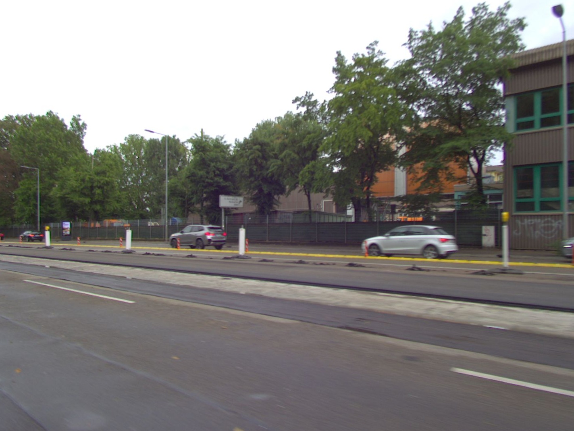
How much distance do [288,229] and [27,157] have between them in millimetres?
51605

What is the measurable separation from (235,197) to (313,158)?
9094 millimetres

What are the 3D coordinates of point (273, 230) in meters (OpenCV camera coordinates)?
(-1.15, 1.20, 33.75)

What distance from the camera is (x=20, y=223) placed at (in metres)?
61.3

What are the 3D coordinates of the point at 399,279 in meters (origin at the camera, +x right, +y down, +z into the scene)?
(2.51, 1.41, 9.20)

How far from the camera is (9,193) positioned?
236 ft

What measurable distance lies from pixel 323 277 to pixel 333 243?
794 inches

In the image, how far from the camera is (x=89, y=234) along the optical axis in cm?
5385

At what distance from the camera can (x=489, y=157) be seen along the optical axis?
97.8 ft

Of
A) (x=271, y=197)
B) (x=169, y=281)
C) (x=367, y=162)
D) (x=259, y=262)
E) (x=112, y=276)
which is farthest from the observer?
(x=271, y=197)

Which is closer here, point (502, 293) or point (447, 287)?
point (502, 293)

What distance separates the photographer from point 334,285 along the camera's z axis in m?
9.13

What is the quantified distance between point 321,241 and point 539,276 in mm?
21676

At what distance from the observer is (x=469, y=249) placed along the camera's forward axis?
1599 cm

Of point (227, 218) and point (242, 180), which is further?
point (242, 180)

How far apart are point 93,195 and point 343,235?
3686cm

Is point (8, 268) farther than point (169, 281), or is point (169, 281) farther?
point (8, 268)

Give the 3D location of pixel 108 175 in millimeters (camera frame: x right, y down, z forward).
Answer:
(-23595, -5068, 51740)

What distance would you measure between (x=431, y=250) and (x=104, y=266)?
41.6 ft

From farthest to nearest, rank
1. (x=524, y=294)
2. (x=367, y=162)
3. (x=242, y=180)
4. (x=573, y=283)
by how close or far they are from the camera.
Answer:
1. (x=242, y=180)
2. (x=367, y=162)
3. (x=573, y=283)
4. (x=524, y=294)

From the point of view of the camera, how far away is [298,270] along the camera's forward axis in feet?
36.8

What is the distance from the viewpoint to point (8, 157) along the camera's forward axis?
65720 mm

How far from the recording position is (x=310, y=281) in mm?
9764
